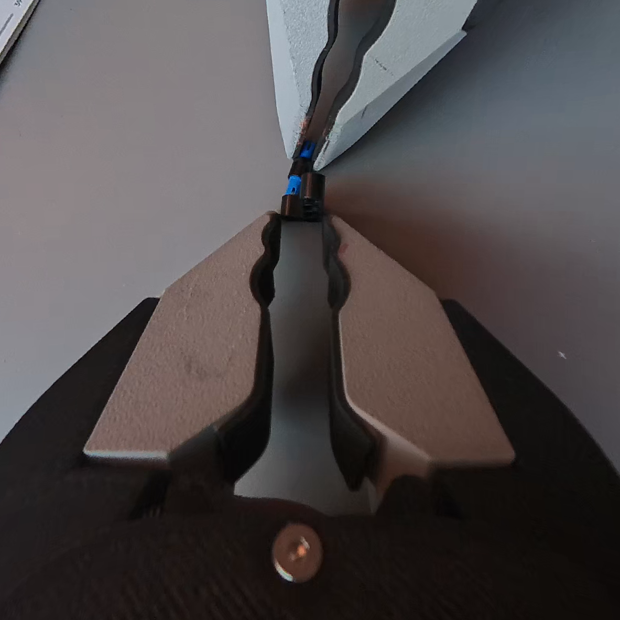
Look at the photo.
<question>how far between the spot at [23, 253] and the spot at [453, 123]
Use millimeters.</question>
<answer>169 millimeters</answer>
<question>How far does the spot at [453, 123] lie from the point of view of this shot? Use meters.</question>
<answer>0.157 meters</answer>
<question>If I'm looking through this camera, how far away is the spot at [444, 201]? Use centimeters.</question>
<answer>15.4 centimeters</answer>
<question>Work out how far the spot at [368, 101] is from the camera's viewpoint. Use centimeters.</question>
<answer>12.5 centimeters</answer>
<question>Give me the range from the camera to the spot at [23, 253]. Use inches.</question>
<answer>6.0 inches</answer>
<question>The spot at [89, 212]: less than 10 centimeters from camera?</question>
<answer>no</answer>
